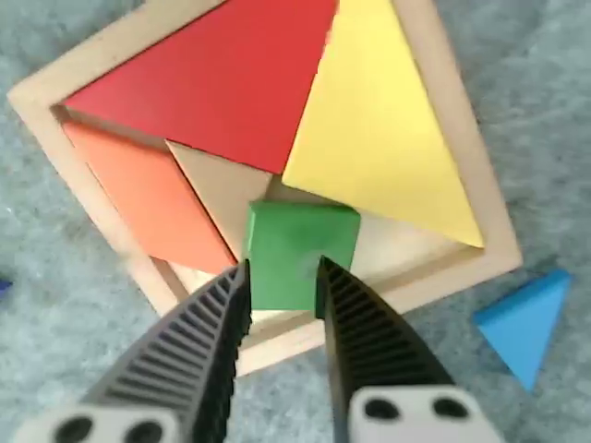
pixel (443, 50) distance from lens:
12 centimetres
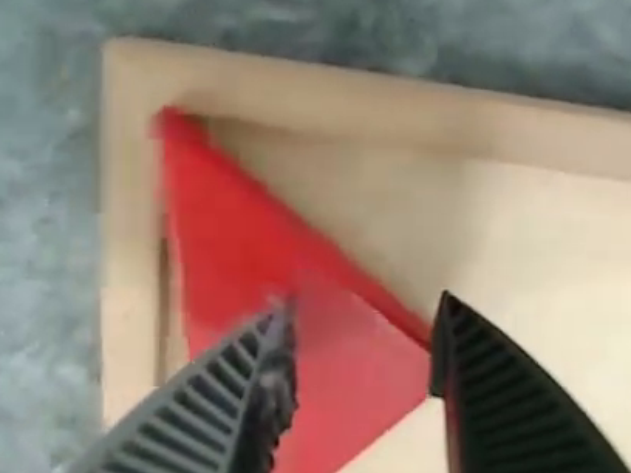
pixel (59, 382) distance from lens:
15 centimetres
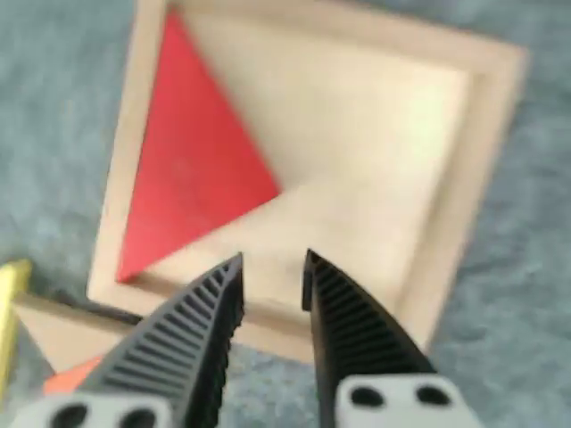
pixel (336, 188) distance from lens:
15 centimetres
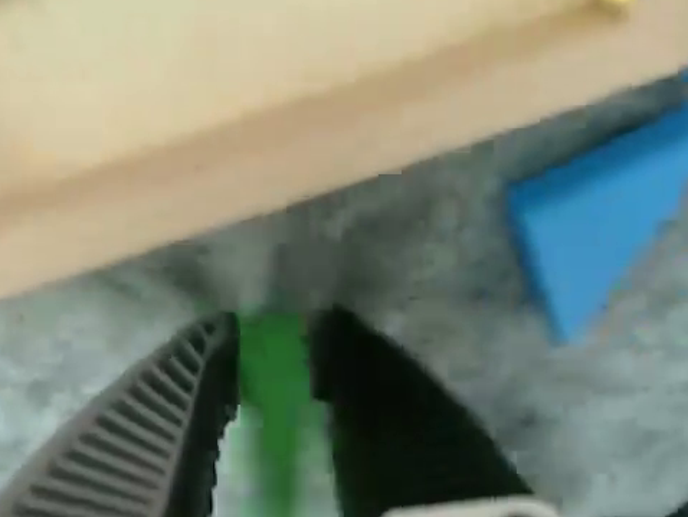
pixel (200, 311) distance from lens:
12 centimetres
